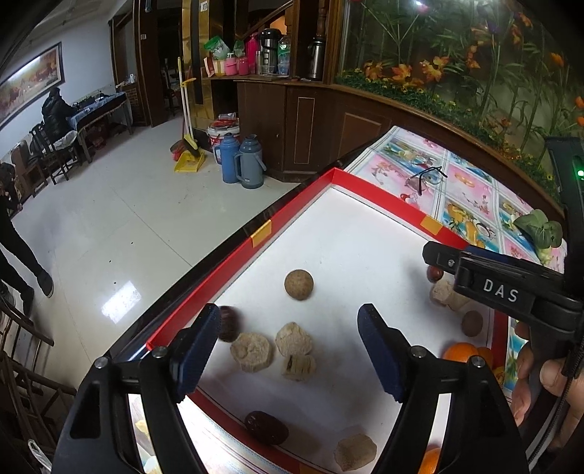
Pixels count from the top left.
Input: Compared with the small round brown fruit at (x=299, y=283), does the dark wrinkled date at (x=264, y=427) need the focus ring turned more toward minimum focus?
Output: yes
Input: Towing the small round brown fruit at (x=299, y=283) and the dark wrinkled date away from the lens together, is the dark wrinkled date the trailing one?
Output: yes
Input: If the image is read out row by row starting from the top, is the dark wrinkled date reached before the small round brown fruit at (x=299, y=283)?
Output: no
